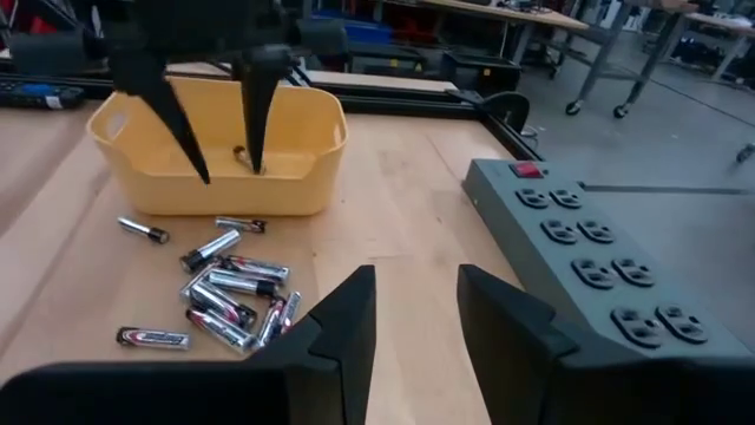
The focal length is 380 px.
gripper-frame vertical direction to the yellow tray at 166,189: Down.
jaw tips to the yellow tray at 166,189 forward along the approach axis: 0.20 m.
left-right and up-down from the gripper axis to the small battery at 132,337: 0.16 m left, 0.10 m down.
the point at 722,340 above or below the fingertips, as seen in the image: Below.
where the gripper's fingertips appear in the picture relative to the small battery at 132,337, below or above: Above.
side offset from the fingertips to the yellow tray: 0.18 m left.
